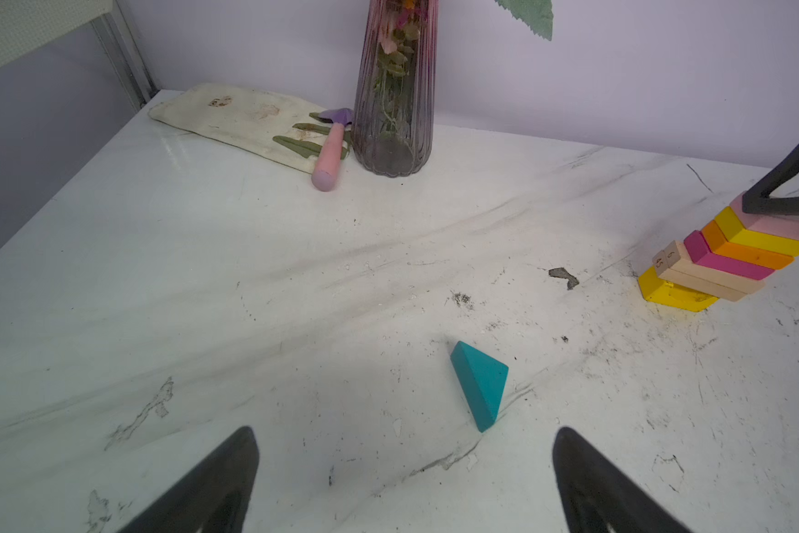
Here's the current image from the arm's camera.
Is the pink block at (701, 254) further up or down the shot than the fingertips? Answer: up
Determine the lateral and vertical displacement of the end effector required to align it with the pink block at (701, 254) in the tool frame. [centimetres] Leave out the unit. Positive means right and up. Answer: [26.3, -2.3]
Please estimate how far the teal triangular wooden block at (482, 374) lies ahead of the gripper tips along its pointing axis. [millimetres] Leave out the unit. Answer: 106
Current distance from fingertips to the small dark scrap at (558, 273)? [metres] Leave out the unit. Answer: 0.291
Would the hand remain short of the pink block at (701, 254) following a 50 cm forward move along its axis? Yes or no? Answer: no
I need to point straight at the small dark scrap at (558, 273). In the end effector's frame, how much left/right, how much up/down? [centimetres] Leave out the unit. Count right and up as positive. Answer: [16.4, -6.4]
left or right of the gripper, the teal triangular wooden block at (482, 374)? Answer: right
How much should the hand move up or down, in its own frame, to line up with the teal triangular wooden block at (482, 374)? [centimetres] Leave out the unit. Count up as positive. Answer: -7.5
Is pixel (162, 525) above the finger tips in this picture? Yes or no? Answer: no
